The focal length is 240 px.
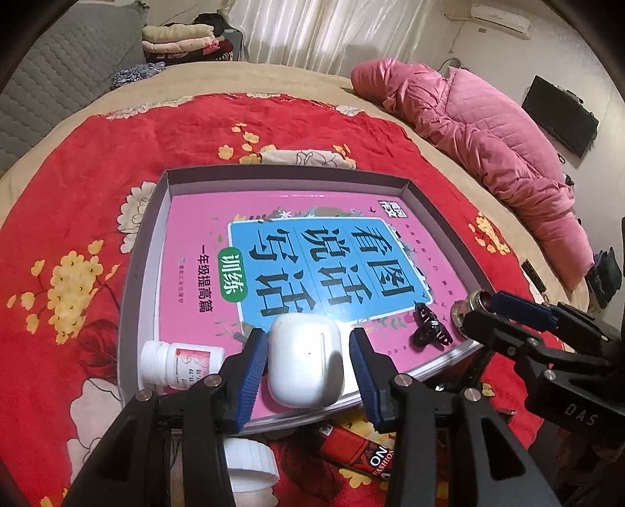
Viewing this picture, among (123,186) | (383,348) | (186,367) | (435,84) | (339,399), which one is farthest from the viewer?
(435,84)

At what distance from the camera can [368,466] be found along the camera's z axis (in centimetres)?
11.4

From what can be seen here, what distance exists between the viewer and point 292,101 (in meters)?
0.487

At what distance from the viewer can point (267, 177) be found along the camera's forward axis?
0.239 metres

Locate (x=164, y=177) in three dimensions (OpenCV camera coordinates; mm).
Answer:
(-141, -93, 188)

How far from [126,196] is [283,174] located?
17.3 centimetres

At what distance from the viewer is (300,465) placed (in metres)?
0.110

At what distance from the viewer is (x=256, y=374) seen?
95mm

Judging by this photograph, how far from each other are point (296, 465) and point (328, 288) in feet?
0.428

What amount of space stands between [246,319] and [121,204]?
0.179 m

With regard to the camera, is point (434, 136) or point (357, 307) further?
point (434, 136)

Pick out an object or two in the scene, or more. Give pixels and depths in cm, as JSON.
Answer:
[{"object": "pink quilted jacket", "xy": [488, 148], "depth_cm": 50.7}, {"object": "grey tray", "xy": [152, 218], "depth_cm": 16.6}, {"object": "white earbud case", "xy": [306, 361], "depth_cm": 12.7}, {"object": "white pill bottle", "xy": [178, 365], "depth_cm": 10.3}, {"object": "white tape roll", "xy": [250, 464], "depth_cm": 7.9}, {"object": "pink book", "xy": [313, 250], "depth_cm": 20.7}]

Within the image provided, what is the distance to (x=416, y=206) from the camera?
0.936 feet

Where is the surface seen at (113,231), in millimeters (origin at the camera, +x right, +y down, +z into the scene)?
(-181, -39, 164)

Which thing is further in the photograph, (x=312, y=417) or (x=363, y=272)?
(x=363, y=272)

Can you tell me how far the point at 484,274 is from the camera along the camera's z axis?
20.4 cm

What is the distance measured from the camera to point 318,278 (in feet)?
0.624

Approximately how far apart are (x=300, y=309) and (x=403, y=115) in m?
0.892
